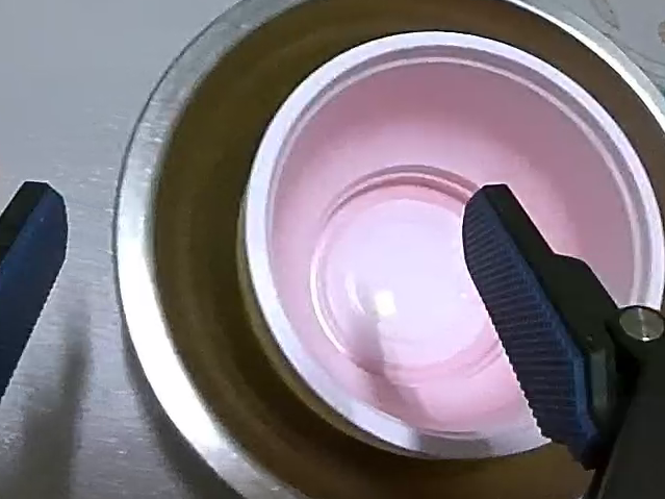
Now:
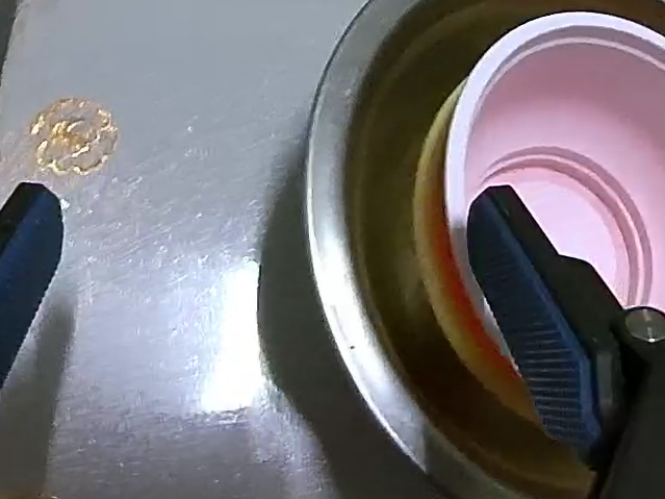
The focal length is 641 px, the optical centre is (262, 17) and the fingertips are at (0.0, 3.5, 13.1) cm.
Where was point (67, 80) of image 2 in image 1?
out of view
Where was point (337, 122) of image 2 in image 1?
[149, 164]
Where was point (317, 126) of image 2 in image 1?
[130, 170]
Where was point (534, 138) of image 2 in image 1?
[392, 157]
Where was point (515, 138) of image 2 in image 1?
[369, 159]
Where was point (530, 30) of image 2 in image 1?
[359, 55]
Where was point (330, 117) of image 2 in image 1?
[141, 160]
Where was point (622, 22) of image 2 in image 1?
[464, 37]
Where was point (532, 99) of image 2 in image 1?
[380, 120]
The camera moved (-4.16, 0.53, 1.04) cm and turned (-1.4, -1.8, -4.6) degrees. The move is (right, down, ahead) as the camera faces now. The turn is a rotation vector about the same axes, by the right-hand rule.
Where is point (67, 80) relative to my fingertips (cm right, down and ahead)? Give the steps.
Same point in image 1: out of view, so can't triangulate
Depth by eye ≈ 20.0 cm
Right of the camera ≈ -6.3 cm
Down from the camera ≈ 2.0 cm
From the fingertips = (right, down, depth) - fingertips = (-6.3, 2.0, 20.0) - (0.0, 3.5, 13.1) = (-6.3, -1.5, 6.9) cm
Between the fingers? no
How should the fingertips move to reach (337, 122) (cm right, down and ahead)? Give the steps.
Same point in image 1: (149, 164)
Lens distortion: small
Corrected for the turn = (149, 164) rotated by (1.4, 1.8, 4.6) degrees = (160, 138)
Disparity in x = 160 - 337 = -177 px
Pixels from centre = 160 - 262 = -102 px
Depth = (focal length · move right - pixels from centre · move ahead) / disparity = (641 · (-4.16) - (-102) · 1.04) / (-177) = (-2666.56 - (-106.08)) / (-177) = -2560.48 / (-177) = 14.5 cm
Right of the camera = (x - centre x) · depth / focal length = (337 - 262) · 14.5 / 641 = 1.7 cm
Down from the camera = (y - centre y) · depth / focal length = (122 - 17) · 14.5 / 641 = 2.4 cm
From the fingertips = (right, down, depth) - fingertips = (1.7, 2.4, 14.5) - (0.0, 3.5, 13.1) = (1.7, -1.1, 1.4) cm
Between the fingers? no
